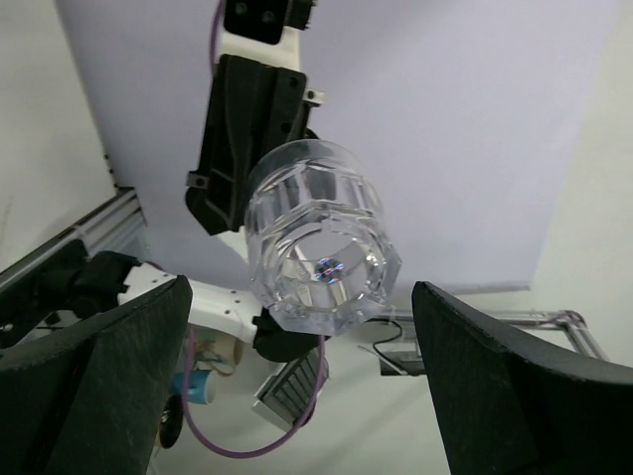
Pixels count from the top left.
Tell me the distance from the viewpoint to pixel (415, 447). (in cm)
About 113.2 centimetres from the camera.
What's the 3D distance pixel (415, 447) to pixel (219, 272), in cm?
Roughly 78.2 centimetres.
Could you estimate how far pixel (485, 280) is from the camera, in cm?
83.5 centimetres from the camera.
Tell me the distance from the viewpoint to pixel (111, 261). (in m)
It's roughly 0.555 metres from the lens.
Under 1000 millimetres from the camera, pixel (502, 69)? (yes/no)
Yes
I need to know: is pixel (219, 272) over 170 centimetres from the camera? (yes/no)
No
